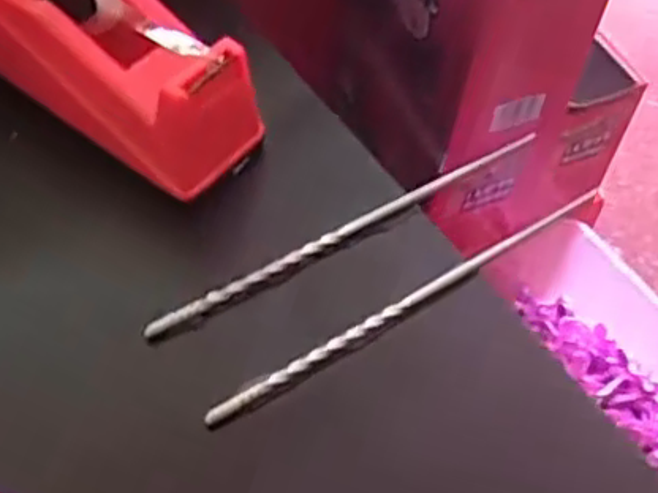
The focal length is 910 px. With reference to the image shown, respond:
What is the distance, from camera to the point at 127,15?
0.436m

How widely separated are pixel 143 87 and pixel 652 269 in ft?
3.978

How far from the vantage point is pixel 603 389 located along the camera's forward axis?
2.811 feet

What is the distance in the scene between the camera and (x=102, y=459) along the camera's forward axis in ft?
1.632

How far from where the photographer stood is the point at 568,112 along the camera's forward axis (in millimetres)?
746

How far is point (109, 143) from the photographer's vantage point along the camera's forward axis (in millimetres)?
443

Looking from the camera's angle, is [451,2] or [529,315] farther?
[529,315]

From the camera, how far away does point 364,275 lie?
43.4 centimetres

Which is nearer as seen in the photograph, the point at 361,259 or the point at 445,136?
the point at 361,259

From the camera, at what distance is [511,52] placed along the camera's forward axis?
0.631 m

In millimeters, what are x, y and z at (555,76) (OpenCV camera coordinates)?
(166, -124, 661)

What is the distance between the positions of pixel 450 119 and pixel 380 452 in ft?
1.046

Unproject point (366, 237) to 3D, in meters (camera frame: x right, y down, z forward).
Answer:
(0.018, -0.004, 0.434)

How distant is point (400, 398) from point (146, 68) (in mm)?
192

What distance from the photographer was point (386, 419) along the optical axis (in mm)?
428

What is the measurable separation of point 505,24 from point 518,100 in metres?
0.066

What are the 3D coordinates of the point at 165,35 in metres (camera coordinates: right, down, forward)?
(-0.079, -0.102, 0.440)

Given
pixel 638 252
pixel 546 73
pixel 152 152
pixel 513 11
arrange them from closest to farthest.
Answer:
pixel 152 152 → pixel 513 11 → pixel 546 73 → pixel 638 252

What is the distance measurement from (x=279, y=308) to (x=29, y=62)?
0.170 m

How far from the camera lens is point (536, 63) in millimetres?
644

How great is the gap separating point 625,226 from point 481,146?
0.883 m

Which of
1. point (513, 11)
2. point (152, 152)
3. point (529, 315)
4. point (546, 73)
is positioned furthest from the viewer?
point (529, 315)

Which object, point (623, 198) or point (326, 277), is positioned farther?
point (623, 198)
